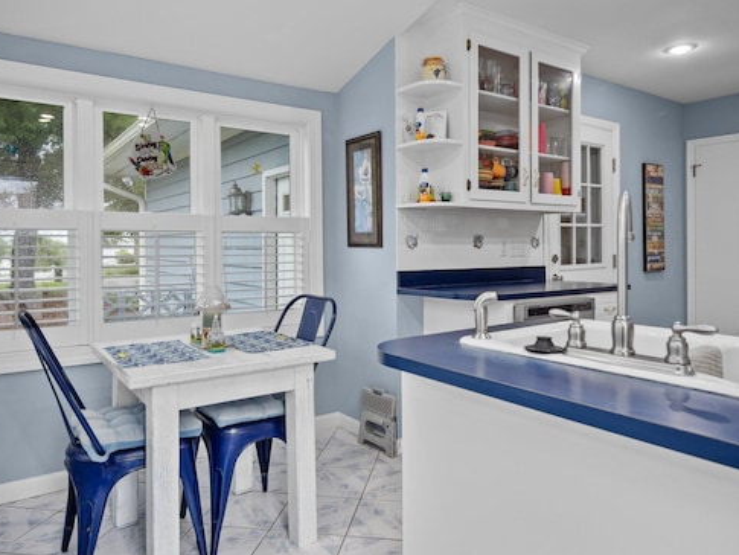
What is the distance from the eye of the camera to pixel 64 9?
2.43 metres

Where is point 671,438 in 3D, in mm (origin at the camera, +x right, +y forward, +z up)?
(468, 880, -248)

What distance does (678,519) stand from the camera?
3.21 feet

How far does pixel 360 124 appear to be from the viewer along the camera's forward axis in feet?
11.2

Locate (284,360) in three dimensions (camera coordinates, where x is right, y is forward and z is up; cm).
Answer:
(-34, 220, -32)

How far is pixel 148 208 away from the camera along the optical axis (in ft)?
9.96

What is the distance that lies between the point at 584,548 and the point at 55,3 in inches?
111

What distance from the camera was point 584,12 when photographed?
9.84 ft

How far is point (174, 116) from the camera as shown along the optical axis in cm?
310

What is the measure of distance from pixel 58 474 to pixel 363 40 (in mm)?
2776

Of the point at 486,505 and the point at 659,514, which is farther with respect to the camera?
the point at 486,505

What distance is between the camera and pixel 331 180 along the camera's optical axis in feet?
11.8

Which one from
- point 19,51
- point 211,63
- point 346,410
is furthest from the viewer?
point 346,410

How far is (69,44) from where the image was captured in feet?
8.69

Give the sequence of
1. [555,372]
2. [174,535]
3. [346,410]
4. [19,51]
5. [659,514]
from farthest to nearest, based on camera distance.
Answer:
[346,410]
[19,51]
[174,535]
[555,372]
[659,514]

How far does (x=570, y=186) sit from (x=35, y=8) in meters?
3.08

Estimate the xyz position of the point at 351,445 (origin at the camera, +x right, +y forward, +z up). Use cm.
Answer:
(-11, 335, -99)

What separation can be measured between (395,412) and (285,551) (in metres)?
1.11

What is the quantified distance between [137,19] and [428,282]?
6.79 feet

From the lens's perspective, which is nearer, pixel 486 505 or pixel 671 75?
pixel 486 505

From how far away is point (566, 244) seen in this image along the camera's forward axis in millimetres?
4057

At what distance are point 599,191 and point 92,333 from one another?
3587 millimetres

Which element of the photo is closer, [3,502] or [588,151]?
[3,502]
